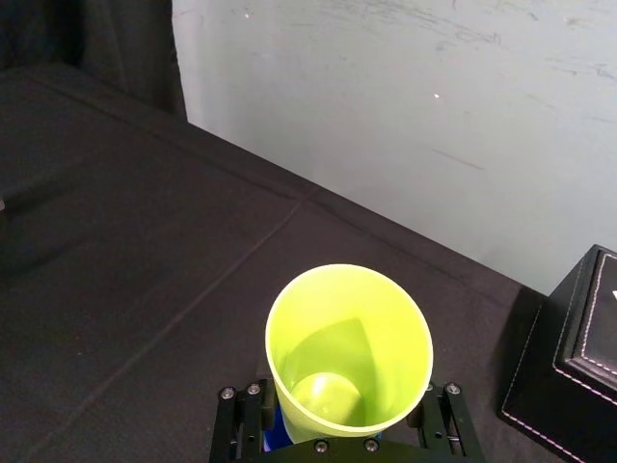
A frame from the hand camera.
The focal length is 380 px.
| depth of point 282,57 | 73.0 cm |
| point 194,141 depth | 53.3 cm |
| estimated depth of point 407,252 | 40.9 cm |
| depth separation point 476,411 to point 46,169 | 17.3 cm |
